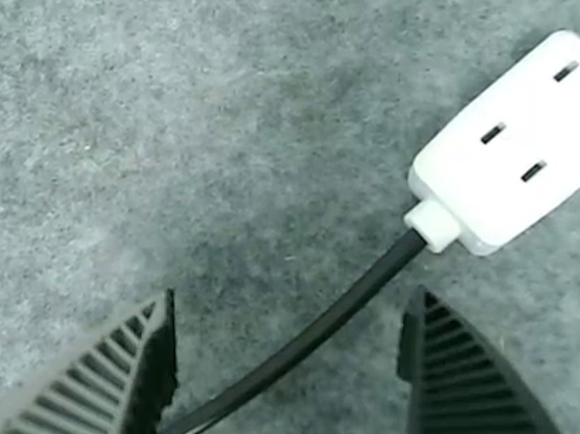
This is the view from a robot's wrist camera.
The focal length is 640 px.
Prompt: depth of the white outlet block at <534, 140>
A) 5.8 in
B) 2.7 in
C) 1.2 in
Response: A) 5.8 in

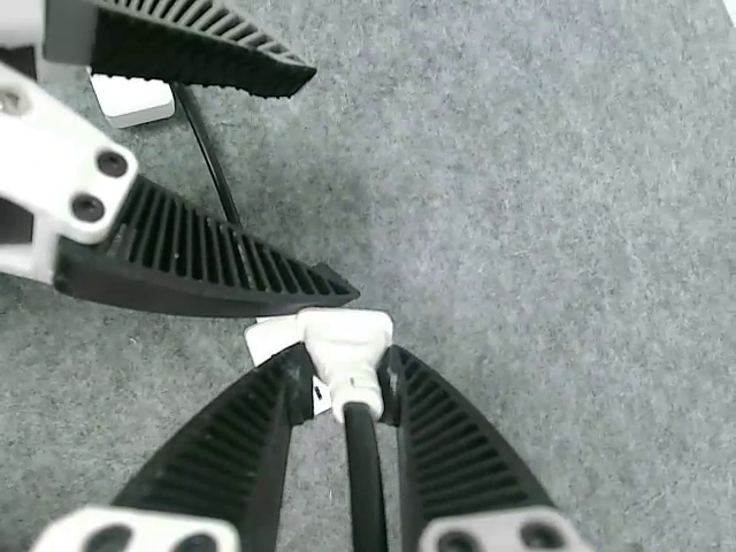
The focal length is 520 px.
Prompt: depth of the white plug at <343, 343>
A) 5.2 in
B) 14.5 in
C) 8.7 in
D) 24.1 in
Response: A) 5.2 in

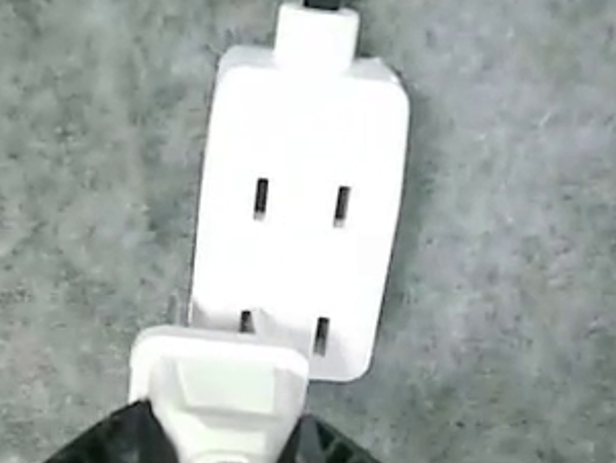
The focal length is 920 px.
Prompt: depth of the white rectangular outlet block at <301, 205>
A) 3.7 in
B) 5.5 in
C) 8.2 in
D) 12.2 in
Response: B) 5.5 in

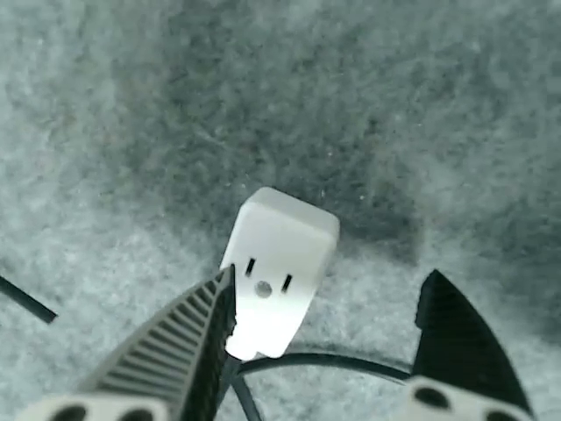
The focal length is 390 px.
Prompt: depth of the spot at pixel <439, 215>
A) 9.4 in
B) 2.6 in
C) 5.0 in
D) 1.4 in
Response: C) 5.0 in

